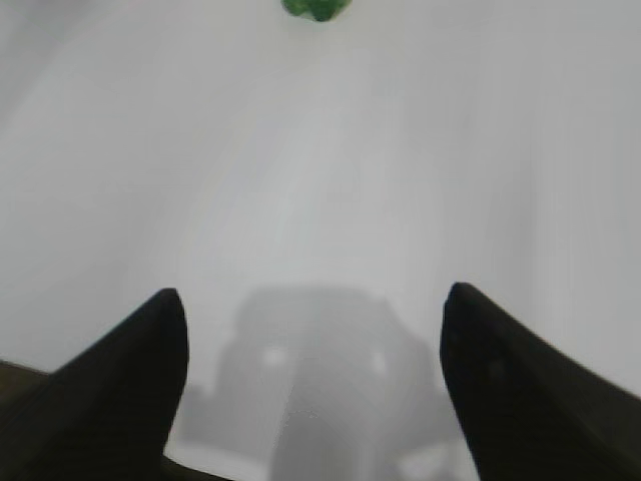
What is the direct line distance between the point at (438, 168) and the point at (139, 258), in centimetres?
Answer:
18.3 cm.
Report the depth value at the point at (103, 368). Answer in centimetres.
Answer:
8.4 cm.
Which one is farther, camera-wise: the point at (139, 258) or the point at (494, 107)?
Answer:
The point at (494, 107).
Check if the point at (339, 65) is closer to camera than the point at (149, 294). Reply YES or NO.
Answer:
NO.
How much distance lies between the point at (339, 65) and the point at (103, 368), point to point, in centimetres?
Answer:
29.9 cm.
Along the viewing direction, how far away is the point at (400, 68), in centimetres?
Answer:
34.4 cm.
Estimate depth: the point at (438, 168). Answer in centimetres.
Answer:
30.2 cm.
